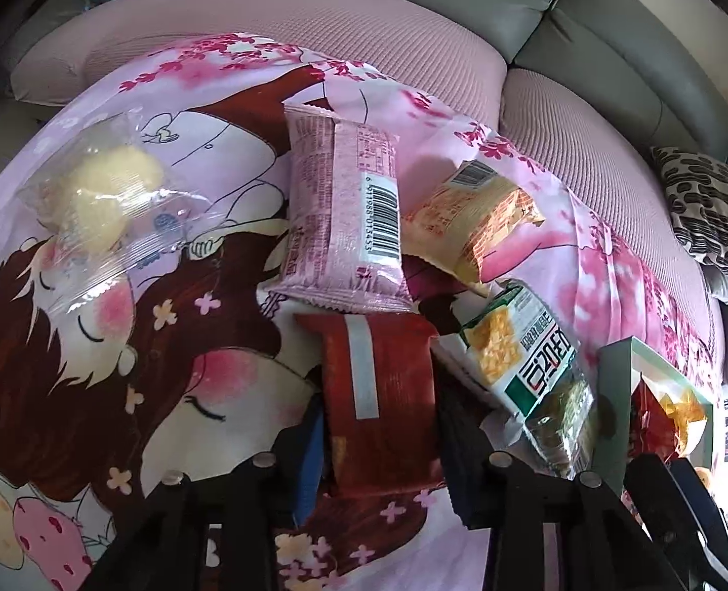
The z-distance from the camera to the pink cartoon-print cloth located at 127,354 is 0.105 metres.
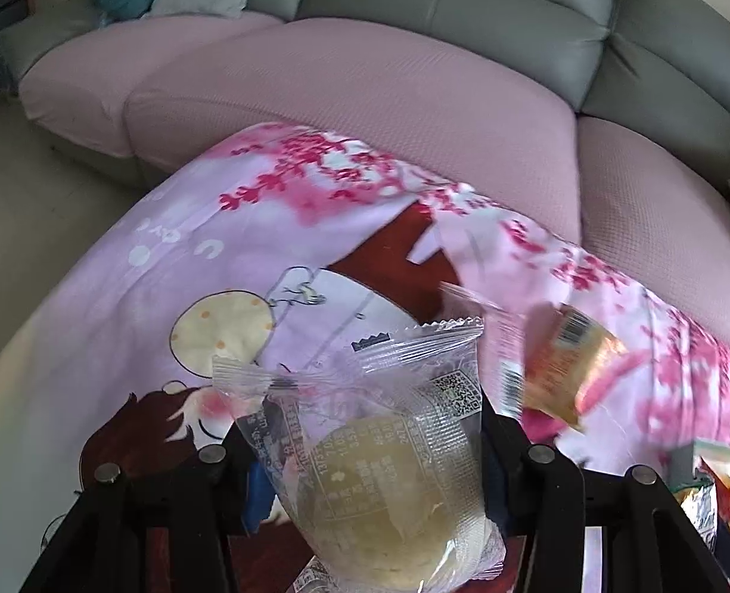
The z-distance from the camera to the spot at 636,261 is 0.357 metres.
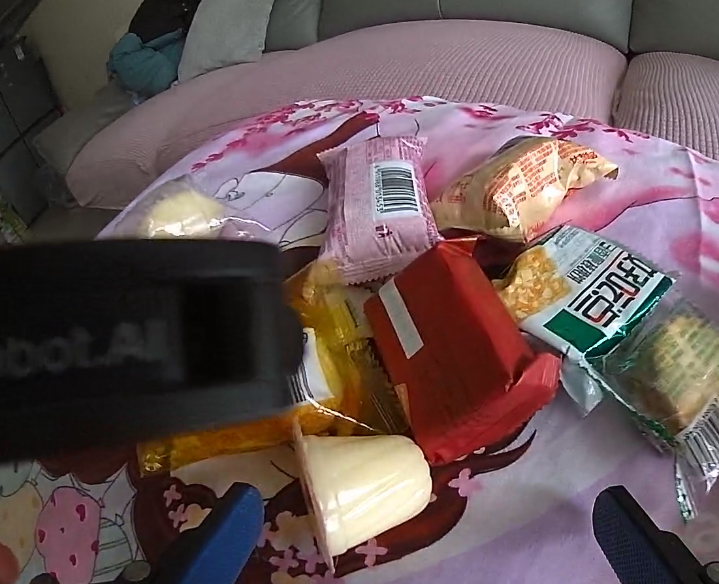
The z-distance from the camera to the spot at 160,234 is 0.191 metres.
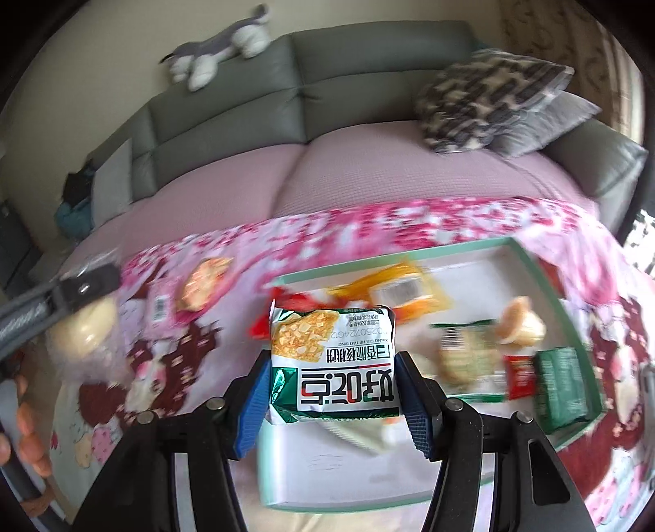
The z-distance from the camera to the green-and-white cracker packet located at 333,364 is 0.108 metres.
